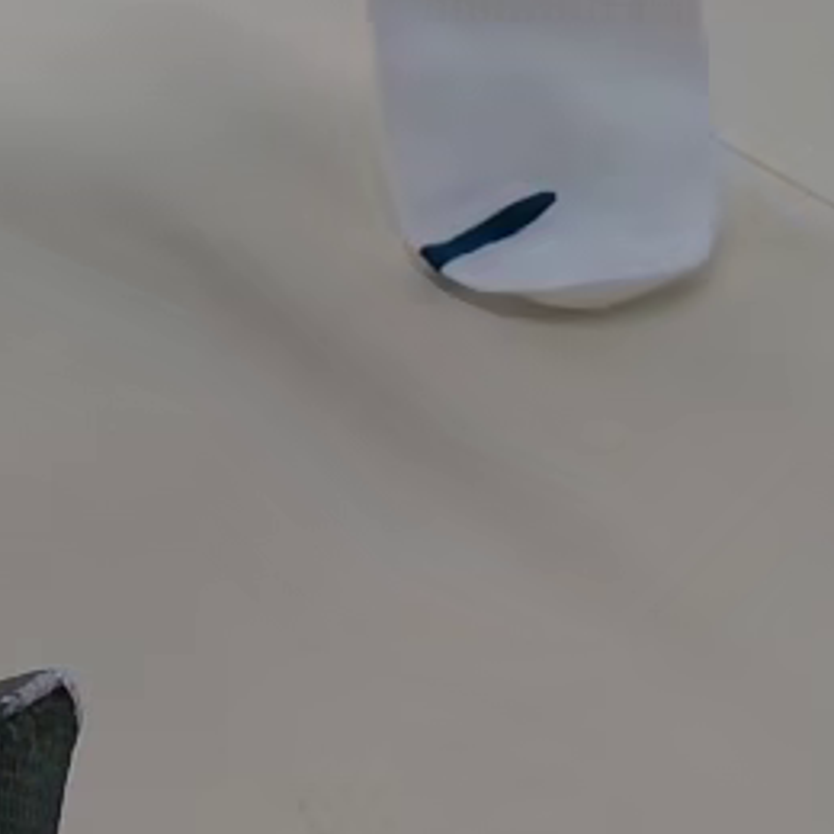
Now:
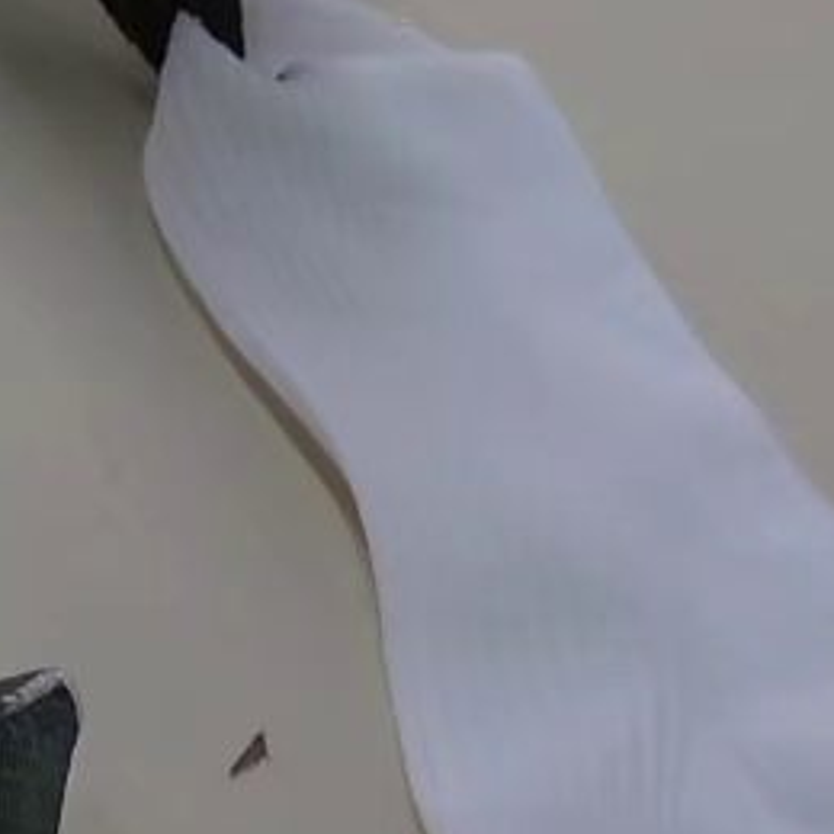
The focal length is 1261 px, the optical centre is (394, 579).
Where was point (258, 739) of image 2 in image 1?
out of view
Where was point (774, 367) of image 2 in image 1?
out of view
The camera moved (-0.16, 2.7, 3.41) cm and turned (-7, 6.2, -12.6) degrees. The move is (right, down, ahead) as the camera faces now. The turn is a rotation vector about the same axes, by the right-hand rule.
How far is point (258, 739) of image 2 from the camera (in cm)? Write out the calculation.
Match in image 1: out of view, so can't triangulate
Depth ≈ 15.5 cm
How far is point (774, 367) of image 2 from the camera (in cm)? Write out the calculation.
Match in image 1: out of view, so can't triangulate
Depth ≈ 21.9 cm
